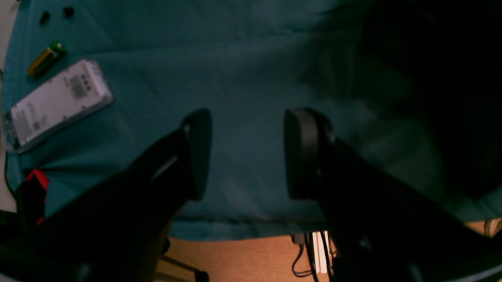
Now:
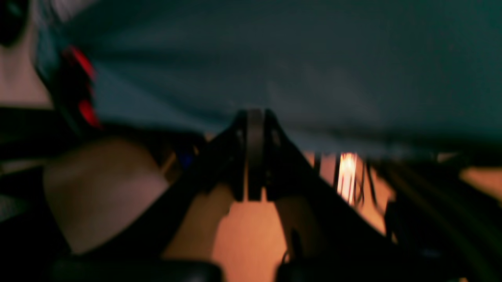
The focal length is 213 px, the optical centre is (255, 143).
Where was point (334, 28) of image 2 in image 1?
[219, 152]
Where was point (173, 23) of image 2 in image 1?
[113, 151]
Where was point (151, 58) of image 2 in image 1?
[97, 175]
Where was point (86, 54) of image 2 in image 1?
[46, 173]
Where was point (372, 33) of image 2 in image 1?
[242, 155]
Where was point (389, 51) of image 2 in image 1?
[254, 166]
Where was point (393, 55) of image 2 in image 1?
[257, 168]
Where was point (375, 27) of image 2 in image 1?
[243, 151]
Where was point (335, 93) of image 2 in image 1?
[226, 195]
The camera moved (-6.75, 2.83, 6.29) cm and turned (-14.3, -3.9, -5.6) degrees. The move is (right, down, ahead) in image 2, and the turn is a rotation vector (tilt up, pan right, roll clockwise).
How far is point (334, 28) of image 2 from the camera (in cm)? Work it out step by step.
Match in image 1: (219, 152)
Lens distortion: small
With the camera's turn undone = (219, 152) rotated by (14.3, 3.9, 5.6) degrees = (235, 95)
Parallax in x = 235 − 334 = -99 px
Pixels from centre = 235 − 255 = -20 px
Depth = (focal length × move right − pixels from centre × move ahead) ÷ parallax = (213 × (-6.75) − (-20) × 6.29) ÷ (-99) = (-1437.75 − (-125.8)) ÷ (-99) = -1311.95 ÷ (-99) = 13.3 cm
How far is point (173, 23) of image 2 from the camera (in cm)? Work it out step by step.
Match in image 1: (113, 151)
Lens distortion: small
With the camera's turn undone = (113, 151) rotated by (14.3, 3.9, 5.6) degrees = (132, 85)
Parallax in y = 85 − 23 = 62 px
Pixels from centre = 85 − 143 = -58 px
Depth = (focal length × move down − pixels from centre × move ahead) ÷ parallax = (213 × 2.83 − (-58) × 6.29) ÷ 62 = (602.79 − (-364.82)) ÷ 62 = 967.61 ÷ 62 = 15.6 cm
